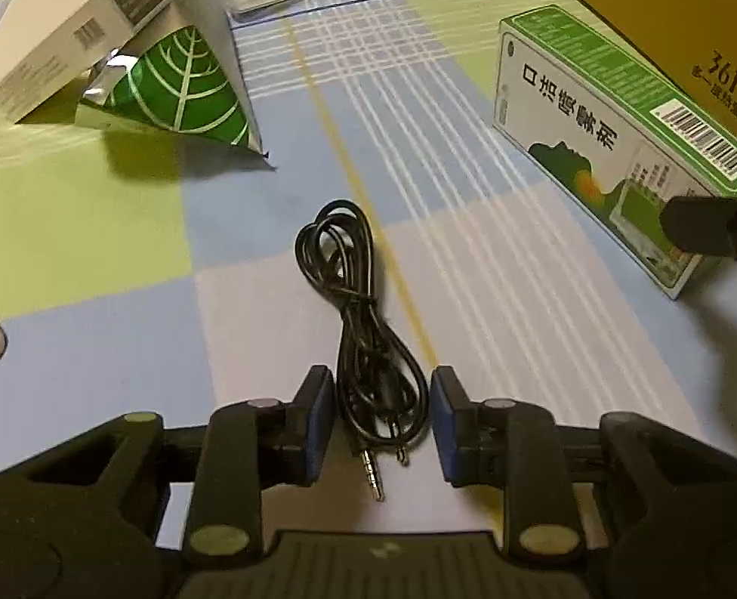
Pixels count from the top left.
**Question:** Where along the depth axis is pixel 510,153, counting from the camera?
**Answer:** The distance between the lens and pixel 510,153 is 0.228 meters.

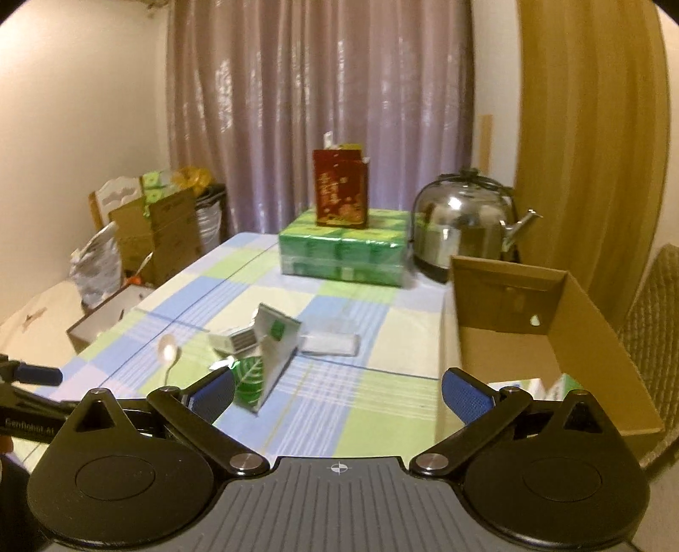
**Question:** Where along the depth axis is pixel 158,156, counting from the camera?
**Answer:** The distance between the lens and pixel 158,156 is 1.794 meters.

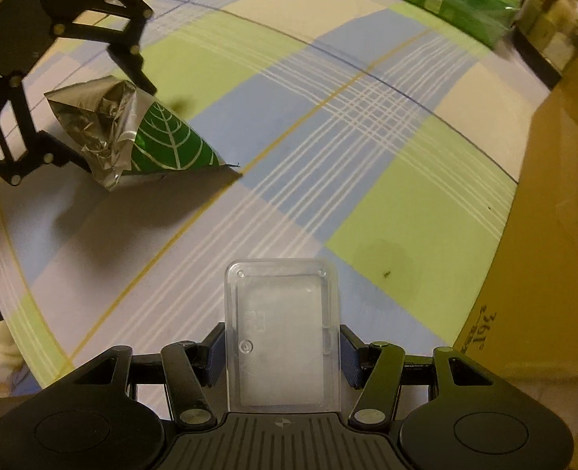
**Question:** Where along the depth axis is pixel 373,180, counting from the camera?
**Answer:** The distance between the lens and pixel 373,180 is 0.194 meters.

